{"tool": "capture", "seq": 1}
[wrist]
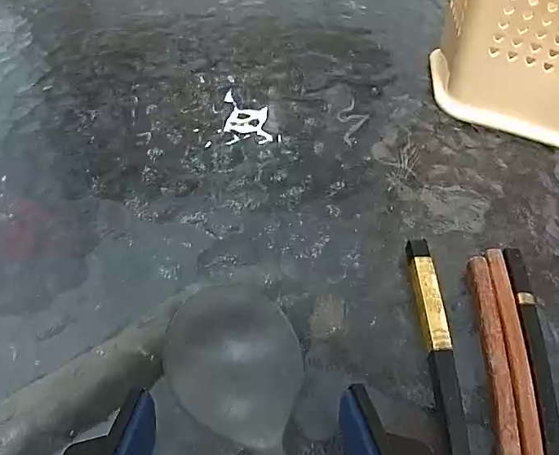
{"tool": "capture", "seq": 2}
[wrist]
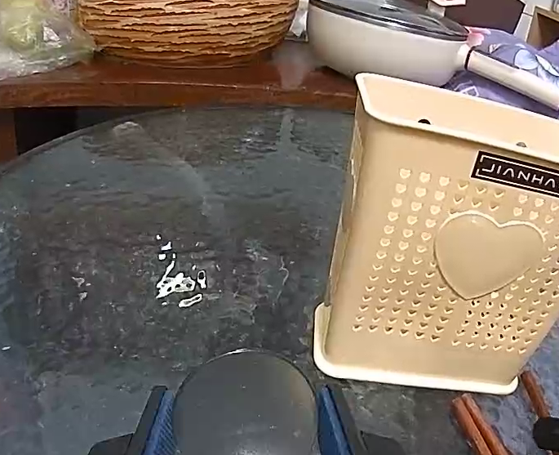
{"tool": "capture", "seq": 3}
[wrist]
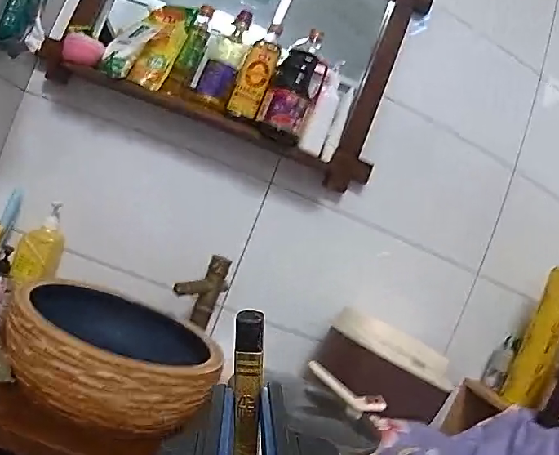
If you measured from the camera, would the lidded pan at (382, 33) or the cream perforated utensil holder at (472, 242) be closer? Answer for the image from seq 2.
The cream perforated utensil holder
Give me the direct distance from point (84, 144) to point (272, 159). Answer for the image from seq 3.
About 42.1 centimeters
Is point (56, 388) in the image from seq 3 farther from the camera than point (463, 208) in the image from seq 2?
Yes
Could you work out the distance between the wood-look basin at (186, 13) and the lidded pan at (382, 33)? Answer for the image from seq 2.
About 29.2 centimeters
